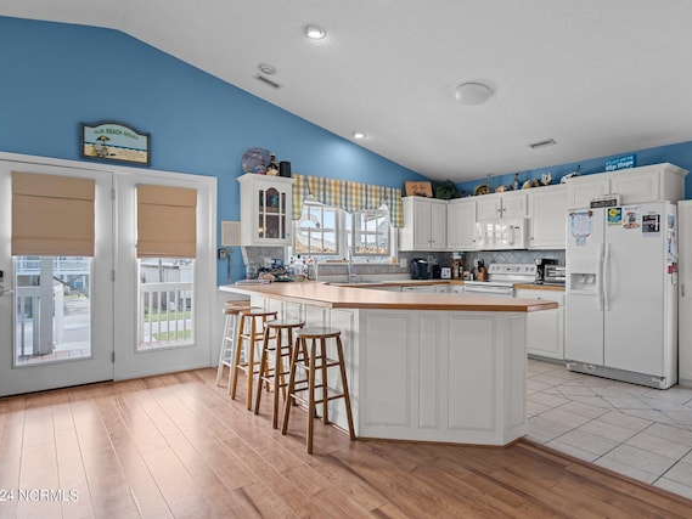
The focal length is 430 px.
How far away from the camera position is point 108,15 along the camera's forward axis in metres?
3.94

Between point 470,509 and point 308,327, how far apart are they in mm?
1662

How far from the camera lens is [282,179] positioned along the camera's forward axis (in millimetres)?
4934

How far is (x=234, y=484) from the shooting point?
228 cm

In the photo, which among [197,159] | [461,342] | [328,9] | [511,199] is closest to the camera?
[461,342]

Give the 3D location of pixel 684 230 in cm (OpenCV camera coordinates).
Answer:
(323, -28, 402)

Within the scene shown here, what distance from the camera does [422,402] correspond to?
108 inches

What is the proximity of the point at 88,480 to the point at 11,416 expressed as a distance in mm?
1502

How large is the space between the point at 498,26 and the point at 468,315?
2.16m

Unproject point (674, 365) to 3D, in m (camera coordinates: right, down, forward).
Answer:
(3.14, 1.01, 4.02)

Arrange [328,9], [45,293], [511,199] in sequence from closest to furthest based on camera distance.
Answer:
[328,9] → [45,293] → [511,199]

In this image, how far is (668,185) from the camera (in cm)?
406

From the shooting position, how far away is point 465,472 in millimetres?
2377

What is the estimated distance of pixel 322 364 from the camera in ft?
9.25

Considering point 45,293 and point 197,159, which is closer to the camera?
point 45,293

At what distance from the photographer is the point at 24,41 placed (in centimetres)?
385

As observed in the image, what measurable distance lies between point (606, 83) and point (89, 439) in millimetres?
4744

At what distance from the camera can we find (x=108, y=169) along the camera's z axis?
13.8 feet

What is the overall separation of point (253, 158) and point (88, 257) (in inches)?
77.2

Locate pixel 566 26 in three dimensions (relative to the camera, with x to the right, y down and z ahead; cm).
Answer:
(157, -167, 303)

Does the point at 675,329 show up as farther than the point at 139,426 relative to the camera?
Yes

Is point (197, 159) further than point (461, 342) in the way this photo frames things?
Yes

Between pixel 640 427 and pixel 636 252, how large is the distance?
1.74 meters
